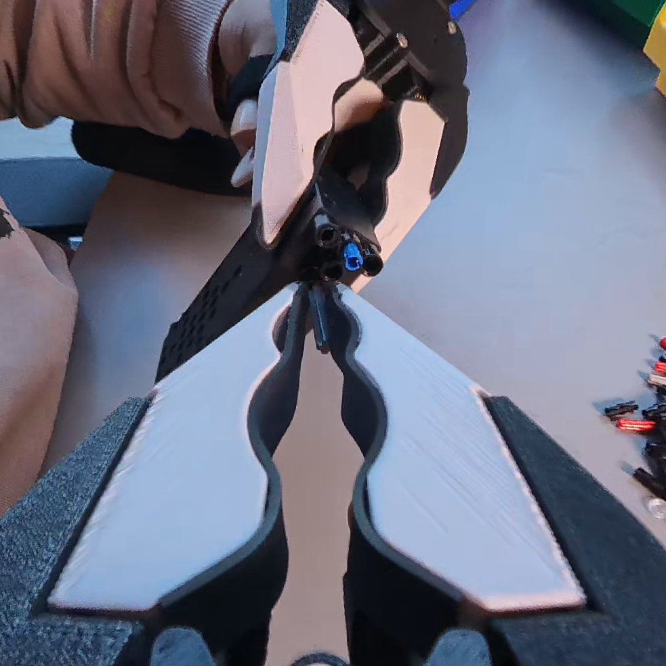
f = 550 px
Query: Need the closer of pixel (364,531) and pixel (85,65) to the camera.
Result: pixel (364,531)
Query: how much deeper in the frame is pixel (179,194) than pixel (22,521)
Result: 30.4 cm
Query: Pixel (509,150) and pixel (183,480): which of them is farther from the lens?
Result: pixel (509,150)
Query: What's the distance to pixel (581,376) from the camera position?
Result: 28.4 cm
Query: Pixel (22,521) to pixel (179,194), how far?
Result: 33.3 cm
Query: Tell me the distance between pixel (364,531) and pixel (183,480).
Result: 2.7 cm
